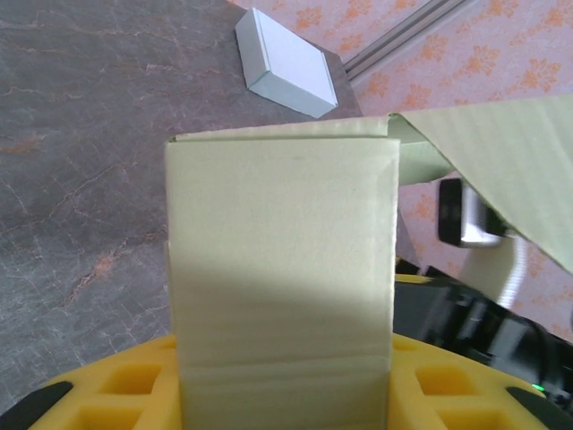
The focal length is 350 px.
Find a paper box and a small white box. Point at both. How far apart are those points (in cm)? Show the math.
Paper box: pixel (281, 210), depth ≈ 5.8 cm
Small white box: pixel (285, 69), depth ≈ 46.2 cm
Difference in the image plane ≈ 19.2 cm
Depth difference = 46.2 - 5.8 = 40.4 cm
Straight-line distance = √(difference in the image plane² + depth difference²) = √(19.2² + 40.4²) = 44.7 cm
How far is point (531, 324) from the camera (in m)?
0.205
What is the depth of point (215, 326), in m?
0.061
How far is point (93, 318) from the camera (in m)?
0.240
